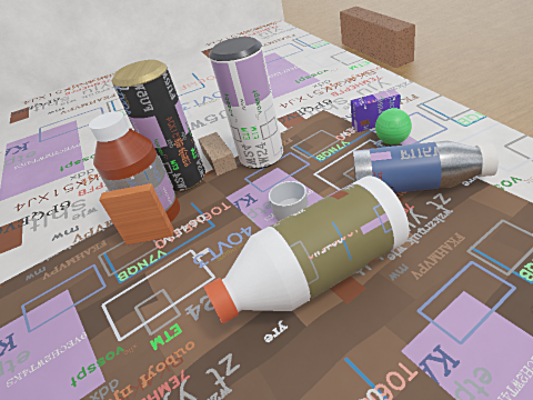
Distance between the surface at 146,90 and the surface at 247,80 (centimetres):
9.4 cm
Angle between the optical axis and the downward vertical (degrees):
51°
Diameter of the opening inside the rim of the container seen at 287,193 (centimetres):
3.4 cm
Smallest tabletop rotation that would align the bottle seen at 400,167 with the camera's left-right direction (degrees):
5°
